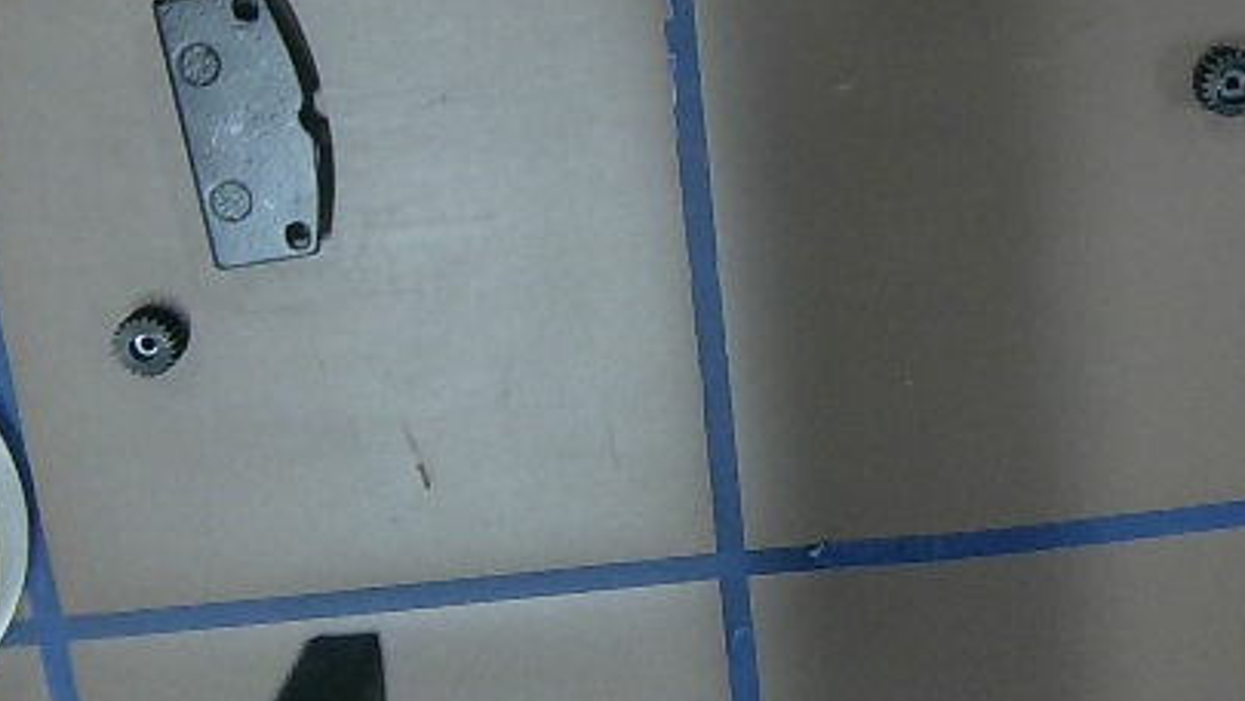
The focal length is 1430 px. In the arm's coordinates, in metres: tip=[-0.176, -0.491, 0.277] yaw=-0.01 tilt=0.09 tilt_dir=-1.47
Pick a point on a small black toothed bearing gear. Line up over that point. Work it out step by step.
Small black toothed bearing gear: at (149, 339)
Going straight down, the gripper lands at: (733, 127)
Gap right in the image ~ -0.194 m
Gap up in the image ~ -0.066 m
Image right, in the arm's axes = (cos(yaw), sin(yaw)) = (cos(-0.01), sin(-0.01)) = (1.000, -0.010)
Image up, in the arm's axes = (-sin(yaw), cos(yaw)) = (0.010, 1.000)
Move = gap right * image right + gap up * image up = -0.194 * (1.000, -0.010) + (-0.066) * (0.010, 1.000) = (-0.195, -0.064) m
Goal = tip + move = (-0.176, -0.491) + (-0.195, -0.064) = (-0.371, -0.555) m
Length of the move = sqrt((-0.195)**2 + (-0.064)**2) = 0.205 m
Lined up before moving (within 0.02 m)? 0.205 >= 0.02, so no
